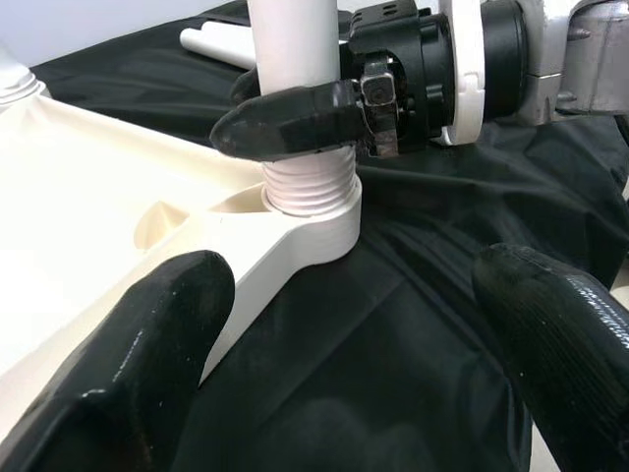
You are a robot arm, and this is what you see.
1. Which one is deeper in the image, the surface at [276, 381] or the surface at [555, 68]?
the surface at [276, 381]
